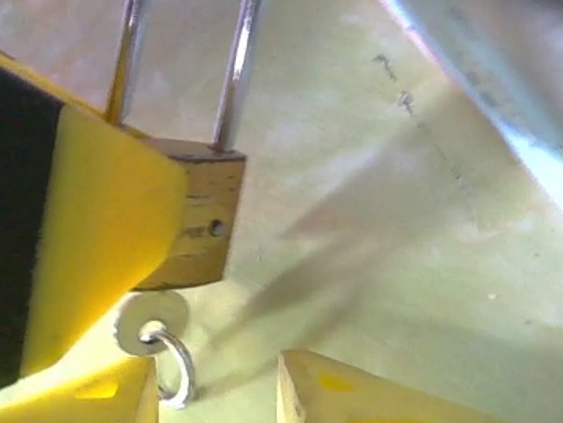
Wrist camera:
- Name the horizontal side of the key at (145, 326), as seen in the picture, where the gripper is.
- right
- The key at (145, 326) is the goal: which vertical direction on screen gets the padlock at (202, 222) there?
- down
